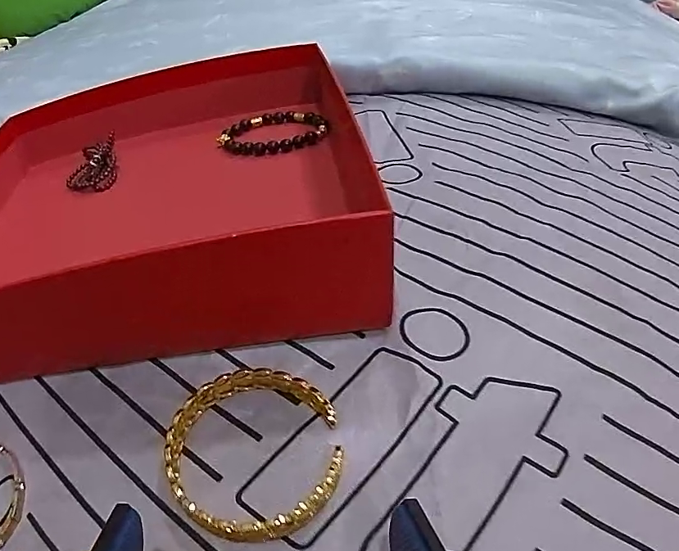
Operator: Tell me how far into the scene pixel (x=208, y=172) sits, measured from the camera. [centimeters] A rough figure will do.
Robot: 30 centimeters
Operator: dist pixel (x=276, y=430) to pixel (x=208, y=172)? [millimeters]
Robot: 187 millimeters
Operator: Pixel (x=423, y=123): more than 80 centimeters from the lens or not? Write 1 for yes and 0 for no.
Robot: 0
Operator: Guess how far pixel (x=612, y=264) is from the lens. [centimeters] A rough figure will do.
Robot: 21 centimeters
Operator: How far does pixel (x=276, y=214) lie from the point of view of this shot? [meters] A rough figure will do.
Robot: 0.25 meters
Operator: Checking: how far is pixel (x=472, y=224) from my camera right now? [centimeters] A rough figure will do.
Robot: 24 centimeters
